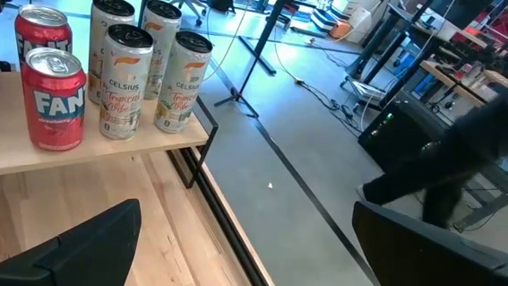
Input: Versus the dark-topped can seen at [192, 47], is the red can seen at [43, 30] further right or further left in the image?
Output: left
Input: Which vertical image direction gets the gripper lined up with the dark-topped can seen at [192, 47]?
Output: up
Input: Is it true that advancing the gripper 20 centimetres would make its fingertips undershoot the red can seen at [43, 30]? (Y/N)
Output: Y
